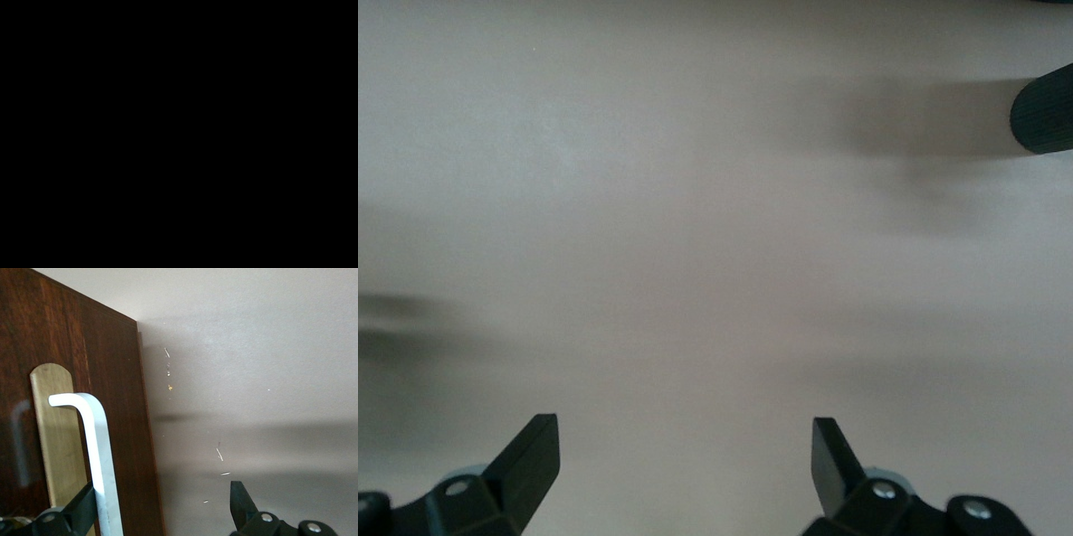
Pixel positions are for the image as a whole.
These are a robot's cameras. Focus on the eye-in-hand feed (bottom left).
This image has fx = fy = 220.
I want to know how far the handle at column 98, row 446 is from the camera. 13.4 cm
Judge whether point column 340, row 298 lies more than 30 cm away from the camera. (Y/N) N
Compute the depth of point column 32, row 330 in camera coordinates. 14.1 cm
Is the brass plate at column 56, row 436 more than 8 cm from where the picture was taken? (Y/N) Y
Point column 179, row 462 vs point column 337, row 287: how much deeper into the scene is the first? 7.5 cm
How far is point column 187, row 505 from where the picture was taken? 28.4 cm
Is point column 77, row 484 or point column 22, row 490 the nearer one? Point column 22, row 490
